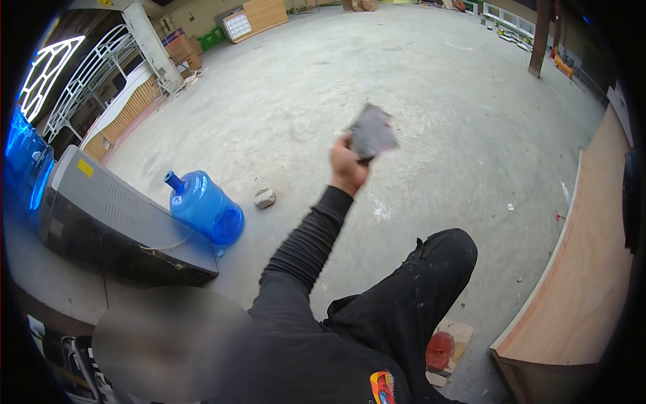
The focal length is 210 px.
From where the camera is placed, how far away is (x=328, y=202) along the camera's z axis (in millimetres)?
401

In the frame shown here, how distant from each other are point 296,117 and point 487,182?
1.337m

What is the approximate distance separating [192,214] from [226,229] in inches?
9.49

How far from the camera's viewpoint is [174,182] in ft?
2.298

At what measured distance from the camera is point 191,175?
2.662 feet

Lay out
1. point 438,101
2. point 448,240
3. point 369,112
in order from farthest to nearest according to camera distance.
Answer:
point 438,101 → point 369,112 → point 448,240

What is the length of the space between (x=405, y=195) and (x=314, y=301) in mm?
645

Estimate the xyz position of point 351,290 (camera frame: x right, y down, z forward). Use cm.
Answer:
(12.0, 36.6, 78.7)

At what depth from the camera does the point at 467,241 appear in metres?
0.360

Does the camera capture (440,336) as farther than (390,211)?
No

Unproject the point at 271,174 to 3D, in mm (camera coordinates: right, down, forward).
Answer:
(-298, -153, 1200)

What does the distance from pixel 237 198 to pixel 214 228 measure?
22.9cm

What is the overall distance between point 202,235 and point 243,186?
0.398 meters

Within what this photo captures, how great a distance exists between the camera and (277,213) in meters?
1.063

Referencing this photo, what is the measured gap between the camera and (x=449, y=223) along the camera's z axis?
83.4 centimetres

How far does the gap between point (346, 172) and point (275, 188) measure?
31.95 inches

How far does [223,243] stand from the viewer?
1.005m

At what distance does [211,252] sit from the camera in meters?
0.986

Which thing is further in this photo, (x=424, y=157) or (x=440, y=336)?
(x=424, y=157)

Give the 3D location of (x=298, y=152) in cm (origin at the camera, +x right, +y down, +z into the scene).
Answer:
(-14.0, -29.4, 124.2)

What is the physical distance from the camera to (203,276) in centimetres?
86.0

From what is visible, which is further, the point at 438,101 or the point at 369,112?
the point at 438,101

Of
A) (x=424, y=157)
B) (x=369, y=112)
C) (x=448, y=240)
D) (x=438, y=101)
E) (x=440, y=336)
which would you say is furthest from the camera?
(x=438, y=101)
